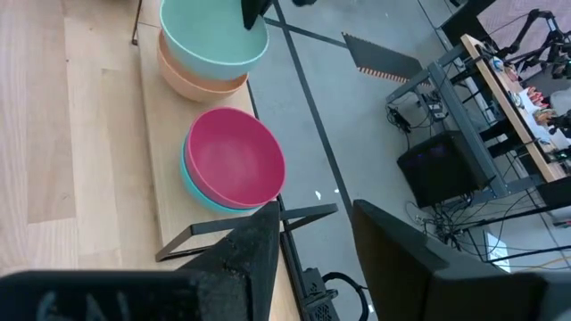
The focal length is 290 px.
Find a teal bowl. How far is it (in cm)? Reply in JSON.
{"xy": [219, 49], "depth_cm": 47.7}
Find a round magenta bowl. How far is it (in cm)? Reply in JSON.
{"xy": [235, 160], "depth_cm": 44.1}
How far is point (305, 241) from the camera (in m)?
1.611
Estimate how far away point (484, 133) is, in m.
2.265
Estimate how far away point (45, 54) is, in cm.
43.9
